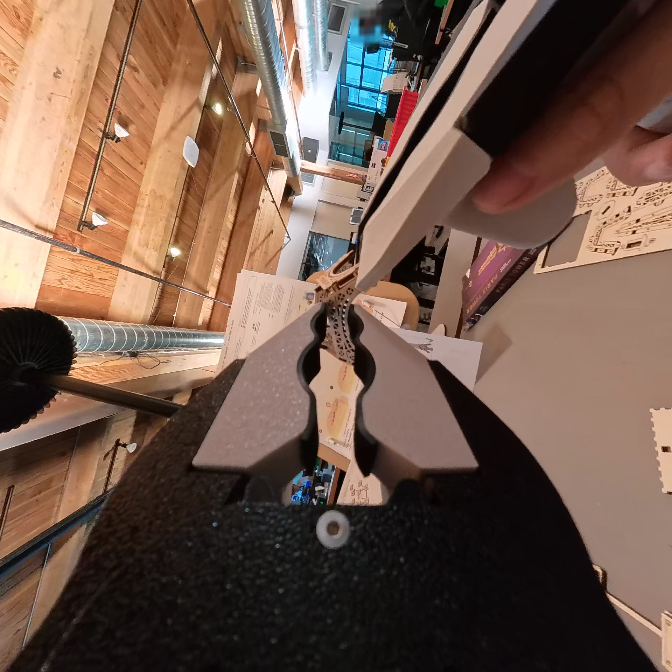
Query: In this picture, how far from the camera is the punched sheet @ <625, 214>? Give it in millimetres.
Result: ~220 mm
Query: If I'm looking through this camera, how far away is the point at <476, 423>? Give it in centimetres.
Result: ~7.5 cm
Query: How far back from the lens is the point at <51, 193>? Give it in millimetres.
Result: ~1943 mm
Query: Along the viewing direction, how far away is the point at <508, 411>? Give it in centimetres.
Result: ~30.7 cm
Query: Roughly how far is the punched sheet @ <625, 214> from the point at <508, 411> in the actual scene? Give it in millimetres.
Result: ~201 mm
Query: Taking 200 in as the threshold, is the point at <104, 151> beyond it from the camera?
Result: nope
